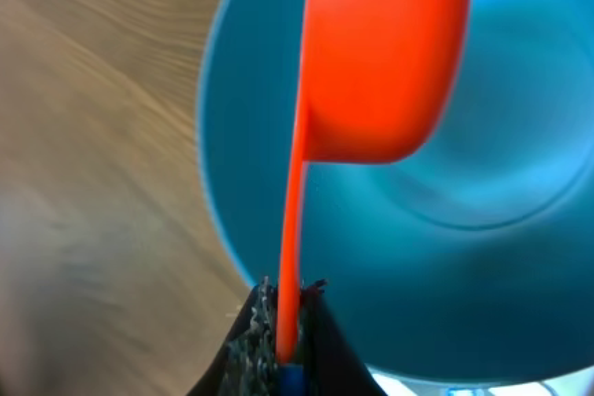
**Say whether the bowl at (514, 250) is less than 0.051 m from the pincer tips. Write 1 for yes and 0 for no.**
0

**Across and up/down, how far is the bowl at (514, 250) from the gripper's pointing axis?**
right 0.074 m; down 0.025 m

